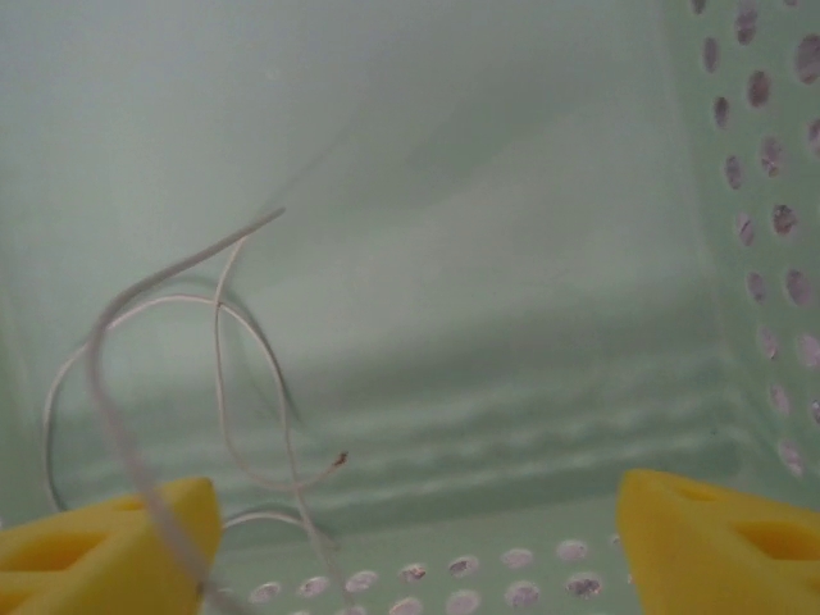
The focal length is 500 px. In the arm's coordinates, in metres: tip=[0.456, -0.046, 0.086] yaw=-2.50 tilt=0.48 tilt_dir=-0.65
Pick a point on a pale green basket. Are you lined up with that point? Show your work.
Pale green basket: pixel (737, 205)
Spot straight below the gripper: (444, 424)
Gap right in the picture ≈ 0.076 m
Gap up in the picture ≈ 0.060 m
Picture right, in the arm's axes = (cos(yaw), sin(yaw)) = (cos(-2.50), sin(-2.50)) = (-0.801, -0.598)
Picture up, in the arm's axes = (-sin(yaw), cos(yaw)) = (0.598, -0.801)
Move = gap right × picture right + gap up × picture up = 0.076 × (-0.801, -0.598) + 0.060 × (0.598, -0.801) = (-0.025, -0.094) m
New position = tip + move = (0.456, -0.046) + (-0.025, -0.094) = (0.431, -0.140) m
Distance to move = √((-0.025)² + (-0.094)²) = 0.097 m
Lined up (within 0.02 m)? 0.097 ≥ 0.02, so no
